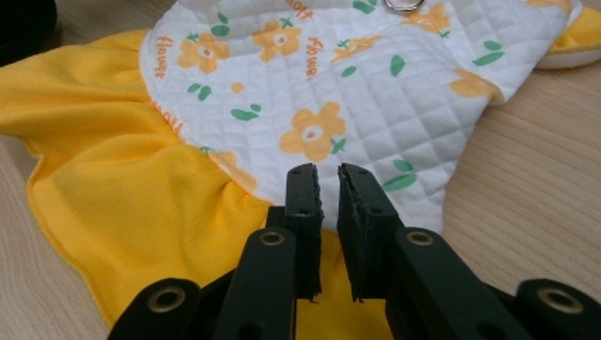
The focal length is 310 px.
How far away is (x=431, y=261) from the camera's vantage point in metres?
0.06

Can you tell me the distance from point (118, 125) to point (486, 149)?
17.2cm

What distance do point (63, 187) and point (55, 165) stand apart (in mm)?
18

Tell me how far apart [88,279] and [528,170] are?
18.0cm

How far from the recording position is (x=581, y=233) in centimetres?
11.6

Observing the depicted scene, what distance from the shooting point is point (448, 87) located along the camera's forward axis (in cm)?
11.7

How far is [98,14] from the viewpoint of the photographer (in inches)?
8.81

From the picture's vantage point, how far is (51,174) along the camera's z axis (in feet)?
0.46

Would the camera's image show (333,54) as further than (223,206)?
Yes

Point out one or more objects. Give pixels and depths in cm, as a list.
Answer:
- frill (133, 206): 12.1 cm

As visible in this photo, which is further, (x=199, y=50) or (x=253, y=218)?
(x=199, y=50)

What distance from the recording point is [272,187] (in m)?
0.12

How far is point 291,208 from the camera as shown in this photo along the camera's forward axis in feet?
0.25

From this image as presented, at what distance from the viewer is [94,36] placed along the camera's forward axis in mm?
211

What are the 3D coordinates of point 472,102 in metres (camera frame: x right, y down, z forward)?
(0.064, -0.025, 0.114)

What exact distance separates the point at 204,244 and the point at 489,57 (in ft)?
0.52

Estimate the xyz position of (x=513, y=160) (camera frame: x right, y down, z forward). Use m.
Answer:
(0.094, -0.004, 0.134)

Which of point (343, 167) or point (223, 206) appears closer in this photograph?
point (343, 167)
